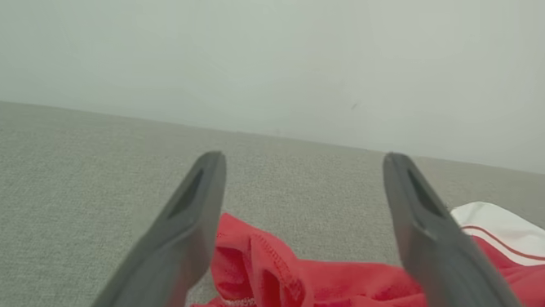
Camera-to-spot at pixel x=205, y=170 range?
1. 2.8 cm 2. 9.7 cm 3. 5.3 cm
2
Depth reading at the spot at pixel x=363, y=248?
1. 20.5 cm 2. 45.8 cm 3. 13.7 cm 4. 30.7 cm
4
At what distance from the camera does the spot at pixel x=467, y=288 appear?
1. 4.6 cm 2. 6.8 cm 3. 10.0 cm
2
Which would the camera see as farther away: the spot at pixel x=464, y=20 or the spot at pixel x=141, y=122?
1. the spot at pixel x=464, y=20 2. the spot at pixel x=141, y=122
1
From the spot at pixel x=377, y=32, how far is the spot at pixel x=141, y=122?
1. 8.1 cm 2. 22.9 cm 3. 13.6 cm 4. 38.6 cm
4
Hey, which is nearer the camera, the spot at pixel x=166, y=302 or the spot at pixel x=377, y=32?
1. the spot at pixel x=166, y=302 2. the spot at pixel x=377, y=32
1
